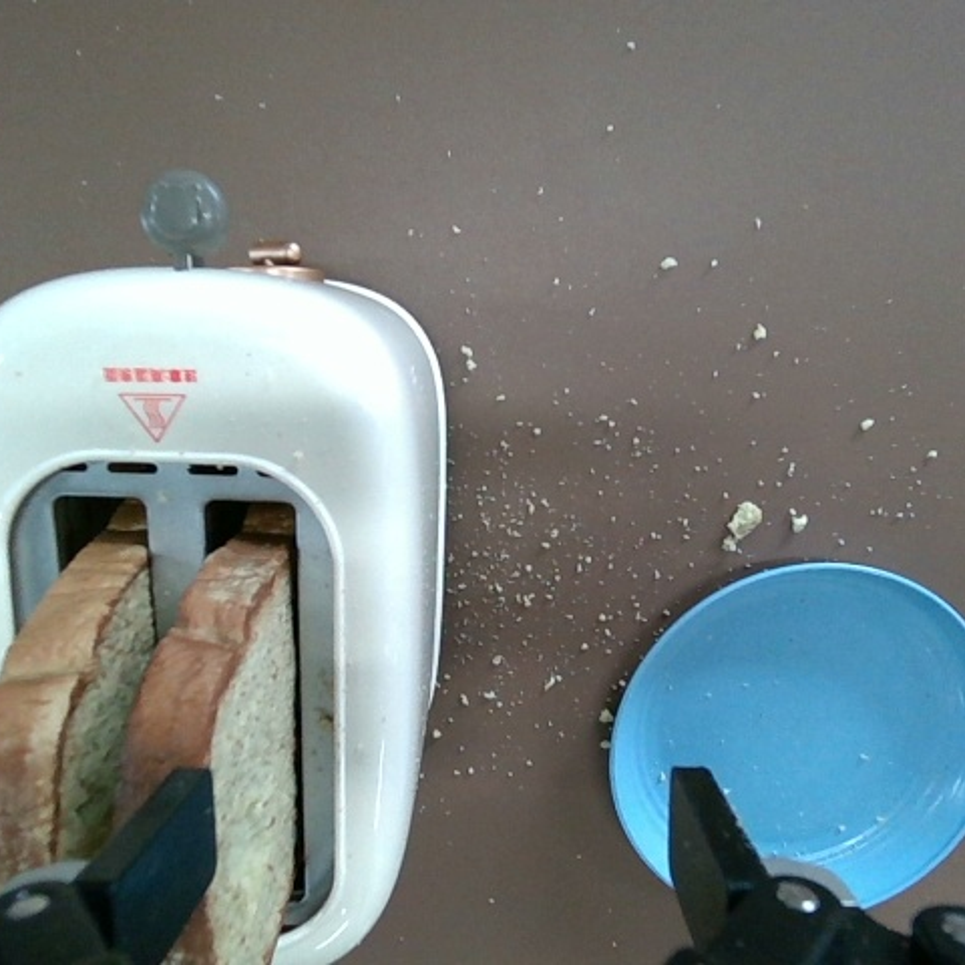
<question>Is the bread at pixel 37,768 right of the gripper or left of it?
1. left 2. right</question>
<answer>1.</answer>
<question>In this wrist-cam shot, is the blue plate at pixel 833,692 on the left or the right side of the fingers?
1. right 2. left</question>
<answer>1.</answer>
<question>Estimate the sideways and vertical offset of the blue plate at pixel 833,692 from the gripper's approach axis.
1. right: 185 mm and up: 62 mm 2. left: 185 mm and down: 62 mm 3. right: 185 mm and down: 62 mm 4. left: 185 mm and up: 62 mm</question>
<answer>3.</answer>
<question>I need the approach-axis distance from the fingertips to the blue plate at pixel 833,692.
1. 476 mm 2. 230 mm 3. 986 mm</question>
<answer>2.</answer>
